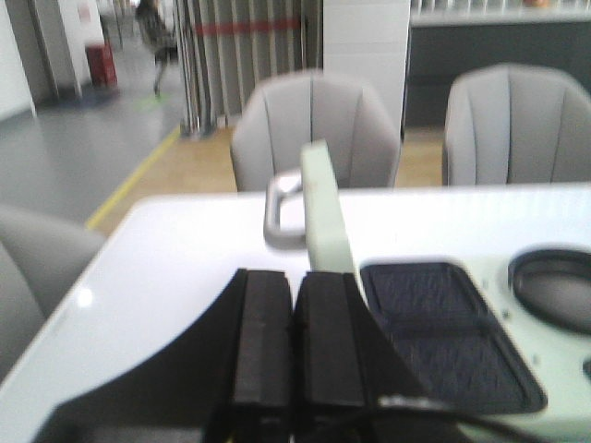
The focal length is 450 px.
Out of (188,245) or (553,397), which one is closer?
(553,397)

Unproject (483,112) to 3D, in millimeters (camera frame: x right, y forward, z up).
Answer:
(559, 1361, 266)

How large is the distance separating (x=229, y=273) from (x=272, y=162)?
2.366ft

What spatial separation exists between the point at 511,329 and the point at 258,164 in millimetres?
961

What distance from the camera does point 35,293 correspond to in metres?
0.751

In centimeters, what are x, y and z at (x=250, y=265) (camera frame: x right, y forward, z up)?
(-7.4, 73.7, -10.5)

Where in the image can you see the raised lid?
(323, 203)

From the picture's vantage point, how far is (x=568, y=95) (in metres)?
1.333

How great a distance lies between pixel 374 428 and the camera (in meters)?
0.068

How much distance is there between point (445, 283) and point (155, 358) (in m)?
0.555

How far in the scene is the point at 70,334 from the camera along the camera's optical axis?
1.993 ft

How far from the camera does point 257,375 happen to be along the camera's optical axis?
3.09 inches

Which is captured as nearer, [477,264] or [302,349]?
[302,349]

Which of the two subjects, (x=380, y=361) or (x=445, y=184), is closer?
(x=380, y=361)

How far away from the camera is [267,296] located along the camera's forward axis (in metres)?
0.101

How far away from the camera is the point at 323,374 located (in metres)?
0.078

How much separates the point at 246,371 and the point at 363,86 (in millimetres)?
1361

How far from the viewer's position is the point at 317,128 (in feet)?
4.627
